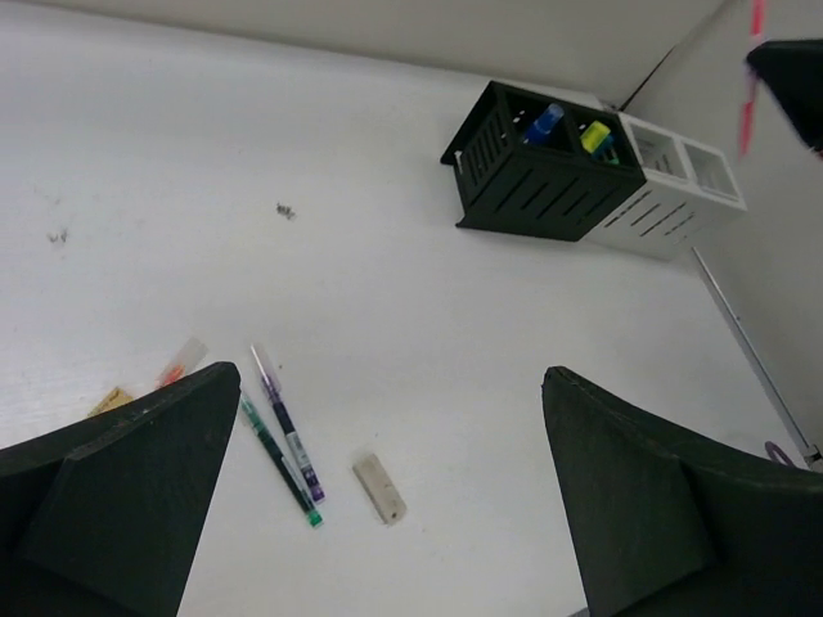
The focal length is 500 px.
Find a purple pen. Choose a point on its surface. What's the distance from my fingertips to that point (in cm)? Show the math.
Where the fingertips would meet: pixel (387, 373), depth ≈ 14.9 cm
Purple pen: pixel (270, 382), depth ≈ 42.4 cm
Ahead = object depth − fingertip depth = 42.4 − 14.9 = 27.5 cm
Right of the fingertips ≈ -10.9 cm
Down from the fingertips ≈ 3.9 cm
Distance = √(ahead² + right² + down²) = √(27.5² + (-10.9)² + 3.9²) = 29.8 cm
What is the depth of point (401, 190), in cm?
59.2
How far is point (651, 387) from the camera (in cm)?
60.7
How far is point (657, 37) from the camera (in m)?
0.822
